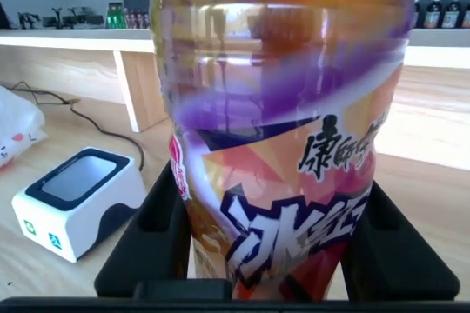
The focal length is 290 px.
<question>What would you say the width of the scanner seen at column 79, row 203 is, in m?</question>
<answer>0.142 meters</answer>
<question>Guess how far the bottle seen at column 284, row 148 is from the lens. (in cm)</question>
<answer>6.4 centimeters</answer>
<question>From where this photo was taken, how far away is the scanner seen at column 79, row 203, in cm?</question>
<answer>28.7 centimeters</answer>
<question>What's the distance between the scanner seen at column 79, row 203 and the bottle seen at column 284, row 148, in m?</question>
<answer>0.286 meters</answer>
